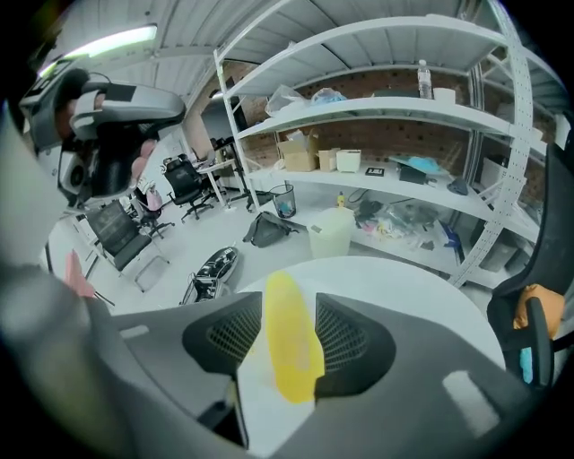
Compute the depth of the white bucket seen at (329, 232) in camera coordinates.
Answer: Approximately 69.7 centimeters
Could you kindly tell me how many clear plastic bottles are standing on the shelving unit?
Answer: One bottle
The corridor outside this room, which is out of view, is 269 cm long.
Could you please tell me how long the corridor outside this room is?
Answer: 269 cm
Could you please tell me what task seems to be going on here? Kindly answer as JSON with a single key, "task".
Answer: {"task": "gripping an object above a round white surface"}
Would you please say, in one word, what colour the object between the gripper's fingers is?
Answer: Yellow
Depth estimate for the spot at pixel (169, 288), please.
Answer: Approximately 105.2 centimeters
